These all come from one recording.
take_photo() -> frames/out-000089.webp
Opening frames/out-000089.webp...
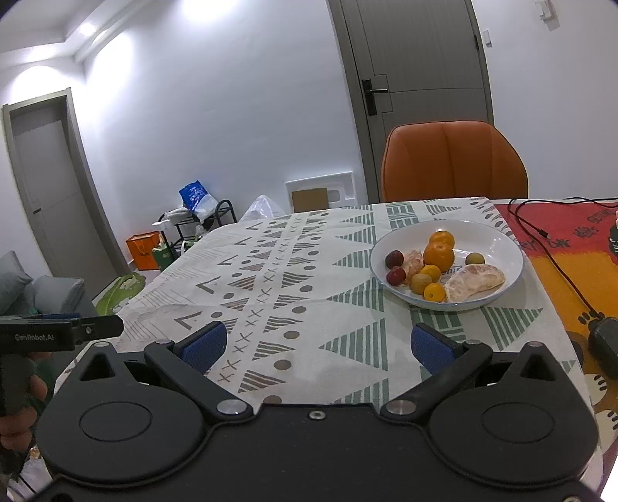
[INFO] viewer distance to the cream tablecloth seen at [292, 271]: 44.1 cm
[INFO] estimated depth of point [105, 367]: 6.9 cm
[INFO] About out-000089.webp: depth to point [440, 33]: 120.9 cm
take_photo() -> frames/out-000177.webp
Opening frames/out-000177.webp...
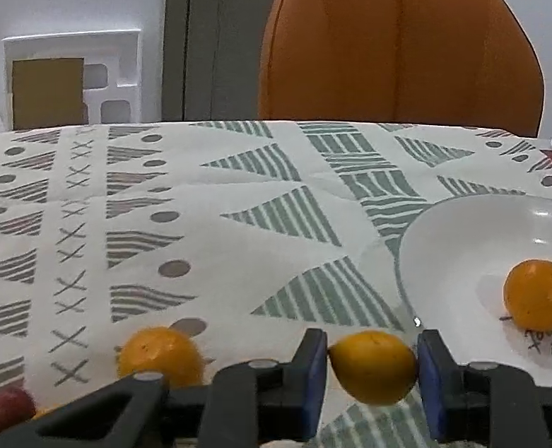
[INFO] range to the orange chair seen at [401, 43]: 74.1 cm
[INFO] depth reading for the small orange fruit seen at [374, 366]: 13.0 cm
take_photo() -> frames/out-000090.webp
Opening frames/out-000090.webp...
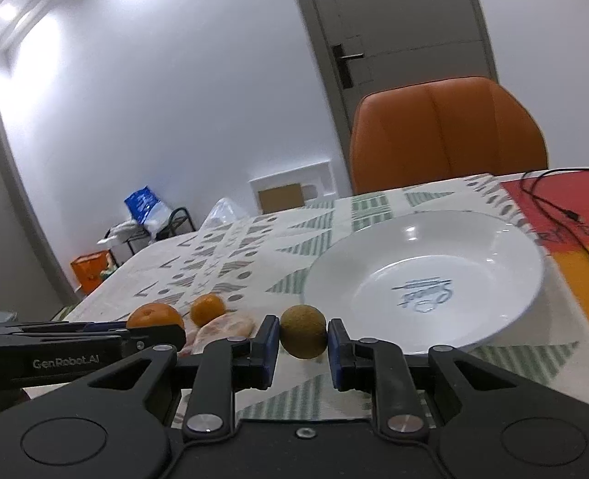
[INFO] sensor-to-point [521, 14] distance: 86.0 cm
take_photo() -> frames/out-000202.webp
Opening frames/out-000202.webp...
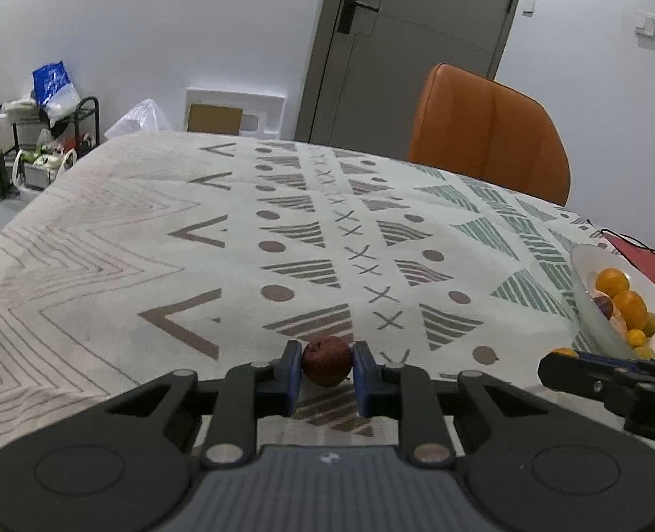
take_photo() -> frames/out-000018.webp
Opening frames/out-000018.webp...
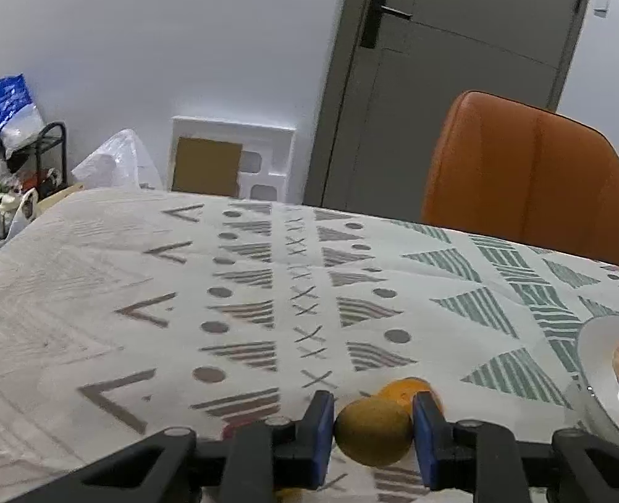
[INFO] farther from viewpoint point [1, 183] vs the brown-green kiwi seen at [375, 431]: point [1, 183]
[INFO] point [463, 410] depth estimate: 25.1 cm
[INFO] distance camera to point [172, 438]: 9.2 cm
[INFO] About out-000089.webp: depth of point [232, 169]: 192.1 cm
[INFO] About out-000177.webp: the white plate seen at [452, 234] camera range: 30.5 cm
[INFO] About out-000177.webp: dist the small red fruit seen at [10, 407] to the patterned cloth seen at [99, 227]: 14.8 cm
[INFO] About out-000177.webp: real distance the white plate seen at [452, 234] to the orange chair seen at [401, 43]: 52.3 cm
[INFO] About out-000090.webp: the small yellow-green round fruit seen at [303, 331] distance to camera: 13.3 cm
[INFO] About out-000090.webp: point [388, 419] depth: 5.7 cm
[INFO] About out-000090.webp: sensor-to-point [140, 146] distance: 190.2 cm
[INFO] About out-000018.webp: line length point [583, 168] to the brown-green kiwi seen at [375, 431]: 80.2 cm
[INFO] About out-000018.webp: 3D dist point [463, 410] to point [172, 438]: 20.8 cm
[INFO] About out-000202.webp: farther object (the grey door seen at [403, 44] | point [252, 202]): the grey door seen at [403, 44]
